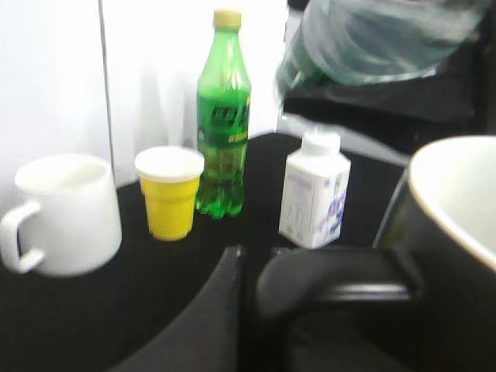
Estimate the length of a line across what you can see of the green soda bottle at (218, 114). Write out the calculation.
Real span ≈ 5.7 cm
Opposite edges: (197, 114), (249, 114)
Span in pixels = 249 - 197 = 52 px
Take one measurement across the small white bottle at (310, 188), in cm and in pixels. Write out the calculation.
Real span ≈ 6.9 cm
Opposite edges: (282, 185), (345, 193)
Span in pixels = sqrt((345 - 282)^2 + (193 - 185)^2) = 64 px
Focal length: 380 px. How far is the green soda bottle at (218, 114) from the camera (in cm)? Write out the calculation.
Depth = focal length * real span / span in pixels = 380 * 5.7 / 52 = 41.7 cm
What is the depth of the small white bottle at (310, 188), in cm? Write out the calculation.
Depth = focal length * real span / span in pixels = 380 * 6.9 / 64 = 41.0 cm
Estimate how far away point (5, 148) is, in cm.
39.7
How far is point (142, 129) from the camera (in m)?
0.534
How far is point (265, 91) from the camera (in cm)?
74.1
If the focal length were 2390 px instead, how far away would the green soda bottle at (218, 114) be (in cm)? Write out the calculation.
Depth = focal length * real span / span in pixels = 2390 * 5.7 / 52 = 262.0 cm
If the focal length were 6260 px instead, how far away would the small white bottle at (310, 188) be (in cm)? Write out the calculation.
Depth = focal length * real span / span in pixels = 6260 * 6.9 / 64 = 674.9 cm
